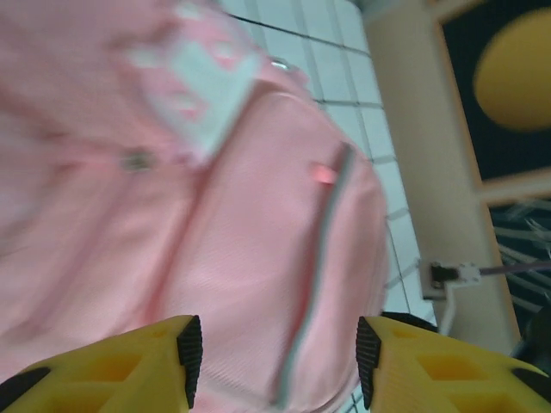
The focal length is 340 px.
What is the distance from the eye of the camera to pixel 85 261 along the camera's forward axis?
0.530 ft

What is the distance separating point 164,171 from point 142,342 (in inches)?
5.32

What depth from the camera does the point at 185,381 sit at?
0.261ft

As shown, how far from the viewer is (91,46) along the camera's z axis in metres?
0.189

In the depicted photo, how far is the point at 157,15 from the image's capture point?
0.223 metres

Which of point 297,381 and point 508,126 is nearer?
point 297,381

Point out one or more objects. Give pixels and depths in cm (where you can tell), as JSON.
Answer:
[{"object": "student bag", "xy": [258, 214], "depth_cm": 22.9}, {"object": "cable", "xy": [510, 269]}]

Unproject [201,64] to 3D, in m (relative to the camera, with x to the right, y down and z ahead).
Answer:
(-0.050, -0.099, 0.232)

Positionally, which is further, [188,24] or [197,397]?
[188,24]

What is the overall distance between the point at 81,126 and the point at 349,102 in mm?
455

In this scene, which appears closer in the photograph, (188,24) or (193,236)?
(193,236)

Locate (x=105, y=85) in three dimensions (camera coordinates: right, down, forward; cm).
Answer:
(-9.4, -6.8, 18.8)

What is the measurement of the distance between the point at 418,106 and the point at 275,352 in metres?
0.606

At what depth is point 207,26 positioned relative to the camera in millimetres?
239

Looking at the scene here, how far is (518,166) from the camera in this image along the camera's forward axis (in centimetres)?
57.5

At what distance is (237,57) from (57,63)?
12.2 cm

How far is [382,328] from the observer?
0.265 ft

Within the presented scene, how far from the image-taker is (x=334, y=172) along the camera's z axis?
0.285m
